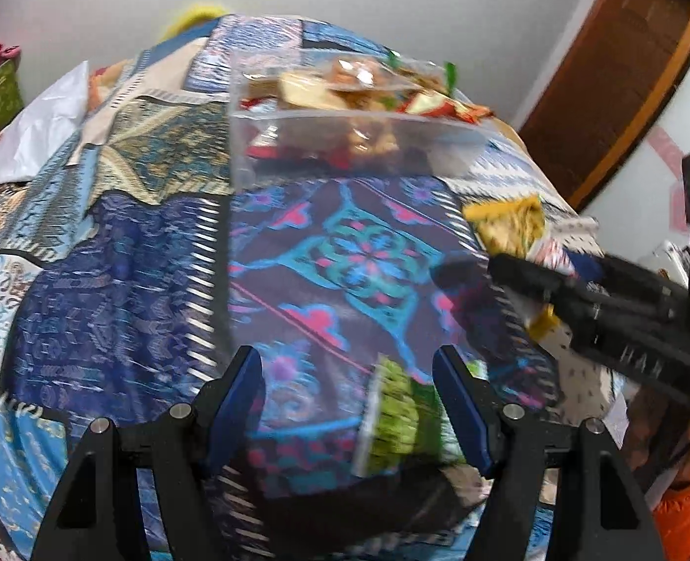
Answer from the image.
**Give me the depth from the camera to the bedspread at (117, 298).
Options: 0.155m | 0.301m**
0.155m

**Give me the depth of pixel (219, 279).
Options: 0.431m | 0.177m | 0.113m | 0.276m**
0.177m

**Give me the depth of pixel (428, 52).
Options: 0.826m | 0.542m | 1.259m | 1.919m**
1.259m

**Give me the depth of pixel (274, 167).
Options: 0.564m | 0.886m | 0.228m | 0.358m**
0.228m

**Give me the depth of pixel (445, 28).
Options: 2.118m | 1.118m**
1.118m

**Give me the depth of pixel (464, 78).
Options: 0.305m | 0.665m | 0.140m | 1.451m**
1.451m

